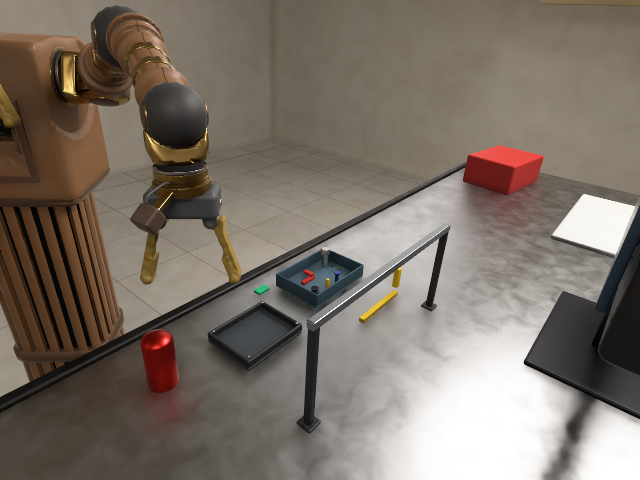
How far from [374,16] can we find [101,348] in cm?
476.3

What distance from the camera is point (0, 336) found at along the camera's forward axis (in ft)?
7.36

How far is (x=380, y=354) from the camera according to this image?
883 millimetres

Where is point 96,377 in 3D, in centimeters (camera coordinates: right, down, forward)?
(-42.3, 26.1, 78.8)

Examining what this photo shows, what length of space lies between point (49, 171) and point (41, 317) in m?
0.44

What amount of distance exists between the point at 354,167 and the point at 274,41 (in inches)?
83.05

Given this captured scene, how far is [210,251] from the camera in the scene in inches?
124.79

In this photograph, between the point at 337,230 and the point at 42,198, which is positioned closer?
the point at 42,198

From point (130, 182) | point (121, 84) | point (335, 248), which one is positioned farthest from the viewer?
point (130, 182)

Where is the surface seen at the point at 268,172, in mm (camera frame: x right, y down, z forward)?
(-603, -791, 4875)

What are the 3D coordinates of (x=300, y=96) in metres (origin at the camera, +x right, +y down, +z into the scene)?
(-0.265, -1.953, 5.663)

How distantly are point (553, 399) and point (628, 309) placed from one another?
278 millimetres

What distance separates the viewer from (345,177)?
191.22 inches

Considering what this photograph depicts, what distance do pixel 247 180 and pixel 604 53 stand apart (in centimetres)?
348.1

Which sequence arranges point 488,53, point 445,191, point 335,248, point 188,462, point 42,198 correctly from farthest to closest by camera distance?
1. point 488,53
2. point 445,191
3. point 335,248
4. point 42,198
5. point 188,462

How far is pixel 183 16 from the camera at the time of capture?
4564 millimetres

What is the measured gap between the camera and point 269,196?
4.22 m

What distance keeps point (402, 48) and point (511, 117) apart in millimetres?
1400

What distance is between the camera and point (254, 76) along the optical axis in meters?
5.59

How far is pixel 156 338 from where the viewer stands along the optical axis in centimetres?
72.8

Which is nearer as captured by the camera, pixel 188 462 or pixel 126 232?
pixel 188 462

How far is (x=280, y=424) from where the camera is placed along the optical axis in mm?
717

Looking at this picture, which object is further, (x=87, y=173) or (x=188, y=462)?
(x=87, y=173)
